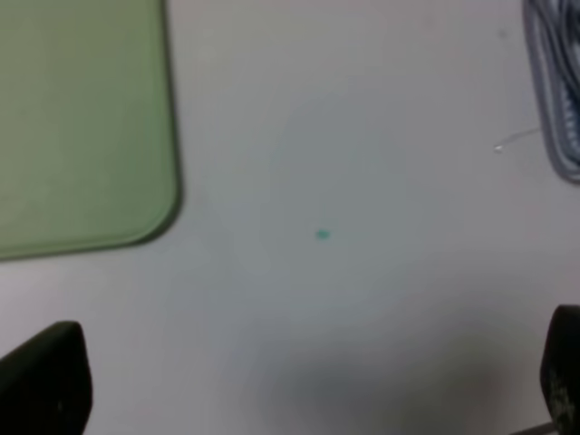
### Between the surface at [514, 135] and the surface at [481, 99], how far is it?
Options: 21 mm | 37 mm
37 mm

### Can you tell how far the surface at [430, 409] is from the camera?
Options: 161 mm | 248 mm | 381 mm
381 mm

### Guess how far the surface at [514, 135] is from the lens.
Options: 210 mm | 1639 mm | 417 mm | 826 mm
417 mm

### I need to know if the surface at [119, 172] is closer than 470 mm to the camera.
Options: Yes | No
Yes

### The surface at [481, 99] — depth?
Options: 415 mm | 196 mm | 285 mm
415 mm

